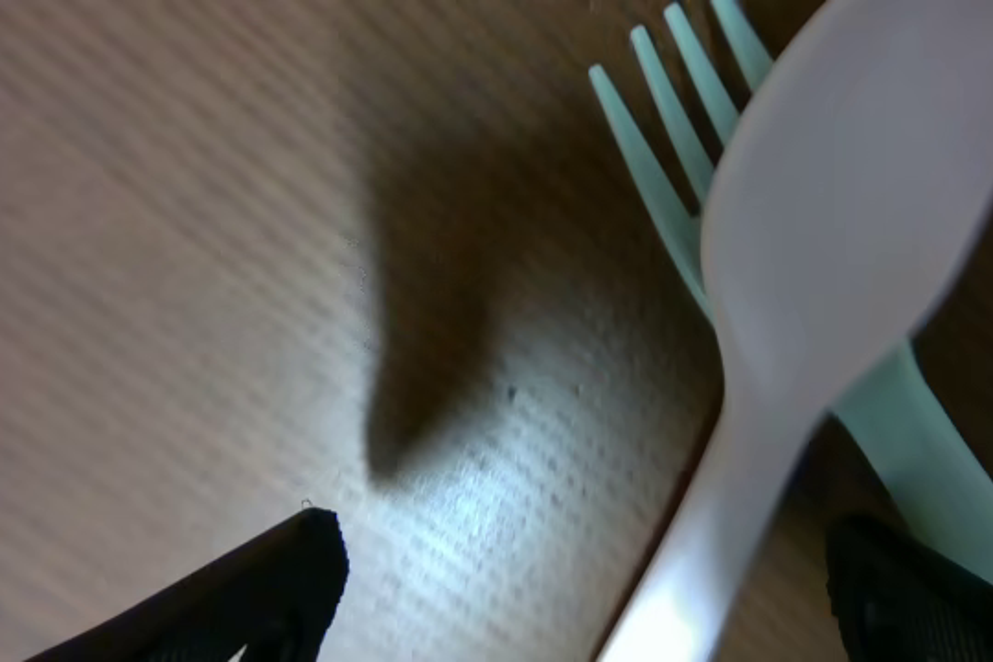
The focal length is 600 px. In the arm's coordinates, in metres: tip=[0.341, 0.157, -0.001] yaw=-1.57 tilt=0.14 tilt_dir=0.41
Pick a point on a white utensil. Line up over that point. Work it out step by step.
White utensil: at (865, 159)
Spot straight below the gripper: (576, 506)
Offset right in the image ≈ 0.038 m
Offset up in the image ≈ 0.059 m
Image right, in the arm's axes = (cos(yaw), sin(yaw)) = (cos(-1.57), sin(-1.57)) = (0.001, -1.000)
Image up, in the arm's axes = (-sin(yaw), cos(yaw)) = (1.000, 0.001)
Move = offset right · image right + offset up · image up = 0.038 · (0.001, -1.000) + 0.059 · (1.000, 0.001) = (0.059, -0.038) m
Goal = tip + move = (0.341, 0.157) + (0.059, -0.038) = (0.400, 0.119) m
Length of the move = √(0.059² + (-0.038)²) = 0.070 m
Lined up before moving (within 0.02 m)? 0.070 ≥ 0.02, so no
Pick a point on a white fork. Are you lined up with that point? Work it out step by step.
White fork: at (960, 515)
Spot straight below the gripper: (576, 506)
Offset right in the image ≈ 0.064 m
Offset up in the image ≈ 0.002 m
Image right, in the arm's axes = (cos(yaw), sin(yaw)) = (cos(-1.57), sin(-1.57)) = (0.001, -1.000)
Image up, in the arm's axes = (-sin(yaw), cos(yaw)) = (1.000, 0.001)
Move = offset right · image right + offset up · image up = 0.064 · (0.001, -1.000) + 0.002 · (1.000, 0.001) = (0.002, -0.064) m
Goal = tip + move = (0.341, 0.157) + (0.002, -0.064) = (0.343, 0.093) m
Length of the move = √(0.002² + (-0.064)²) = 0.064 m
Lined up (within 0.02 m)? 0.064 ≥ 0.02, so no
